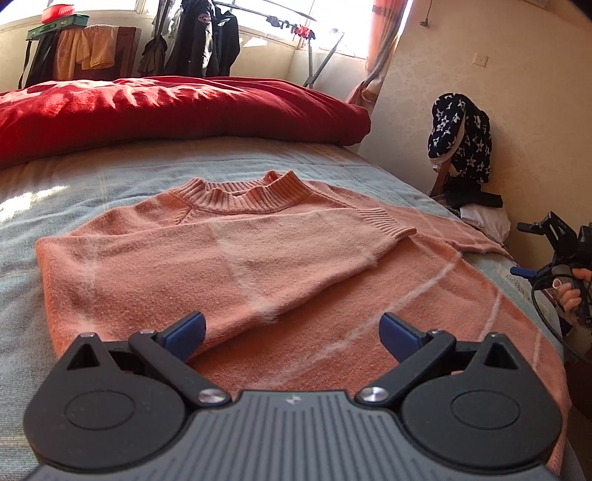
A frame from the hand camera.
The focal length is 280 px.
**Farther one, point (369, 20) or point (210, 187)?
1: point (369, 20)
2: point (210, 187)**
1

**What's the range from the camera to point (72, 309)?
1: 7.1 cm
2: 12.8 cm**
2

**Tell me if point (282, 22) is nearer to the camera than 400 cm.
1: Yes
2: No**
1

**Depth-wise, which is further back, point (336, 127) or point (409, 140)?
1: point (409, 140)
2: point (336, 127)**
1

**What's the range from the camera to point (69, 244)?
1: 33.2 cm
2: 16.8 cm
3: 129.4 cm
4: 65.6 cm**
2

**how far away is point (69, 244) from point (369, 20)
1: 104.4 cm
2: 210.9 cm**
2

**Point (409, 140) and point (72, 309): distance?
1: 279.3 cm
2: 429.4 cm
3: 118.2 cm
4: 181.7 cm**
4

